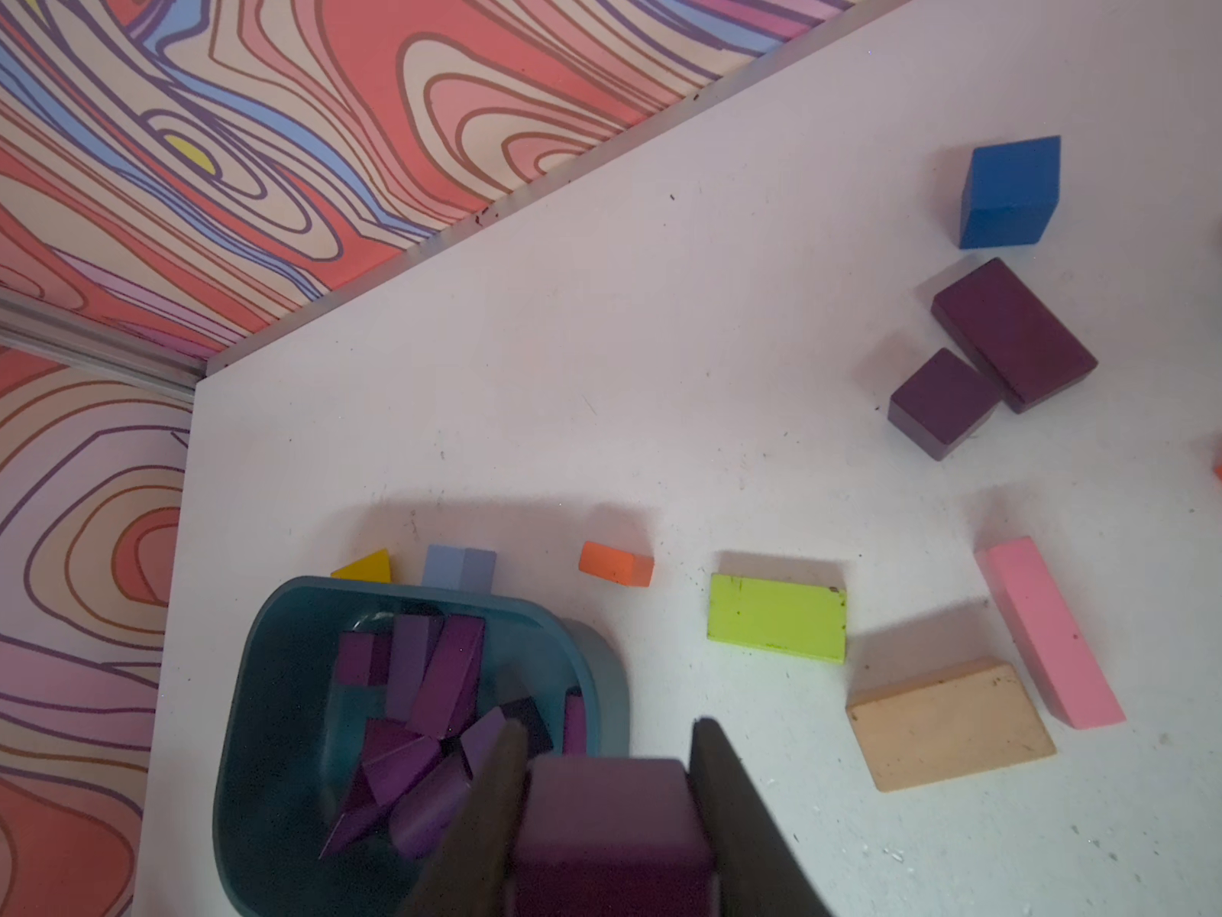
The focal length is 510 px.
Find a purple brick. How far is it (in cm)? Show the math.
Location: (613, 818)
Edge pixels: (515, 835), (706, 835)
Size in pixels = 706 - 515 = 191 px
Physical size ~ 2.7 cm
Distance = focal length * physical size / size in pixels = 510 * 2.7 / 191 = 7.2 cm
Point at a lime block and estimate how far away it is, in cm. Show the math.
Location: (777, 617)
Edge pixels: (709, 610), (845, 627)
Size in pixels = sqrt((845 - 709)**2 + (627 - 610)**2) = 137 px
Physical size ~ 6.0 cm
Distance = focal length * physical size / size in pixels = 510 * 6.0 / 137 = 22.3 cm
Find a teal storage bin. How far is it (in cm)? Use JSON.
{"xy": [248, 675], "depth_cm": 31.7}
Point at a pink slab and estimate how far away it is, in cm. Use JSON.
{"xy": [1049, 635], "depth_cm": 18.5}
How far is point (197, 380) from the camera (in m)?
0.581
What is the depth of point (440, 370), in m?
0.393
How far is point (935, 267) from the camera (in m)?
0.256
